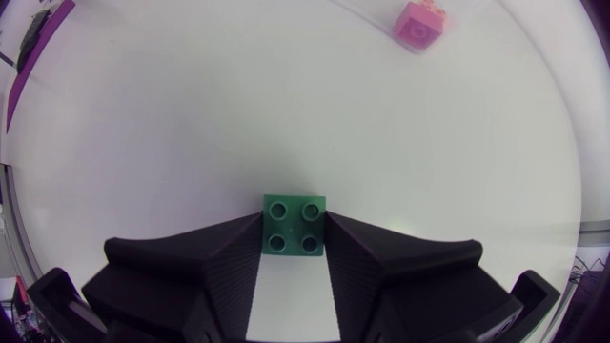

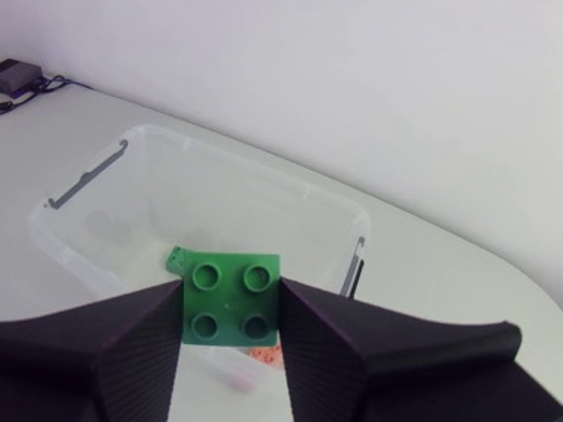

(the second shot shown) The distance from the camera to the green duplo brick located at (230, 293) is 10 centimetres.
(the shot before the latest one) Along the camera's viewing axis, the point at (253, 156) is 13 centimetres out.
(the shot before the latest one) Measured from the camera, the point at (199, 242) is 5 centimetres away.
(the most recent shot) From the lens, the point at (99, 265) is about 36 centimetres away.
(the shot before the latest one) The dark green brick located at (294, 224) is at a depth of 10 centimetres.
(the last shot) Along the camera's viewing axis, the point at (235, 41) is 53 centimetres out.
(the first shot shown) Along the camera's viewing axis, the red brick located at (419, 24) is 12 centimetres out.
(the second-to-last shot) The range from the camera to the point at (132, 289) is 3 centimetres.
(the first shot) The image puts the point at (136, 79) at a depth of 13 centimetres.
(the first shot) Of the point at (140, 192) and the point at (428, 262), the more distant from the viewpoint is the point at (140, 192).
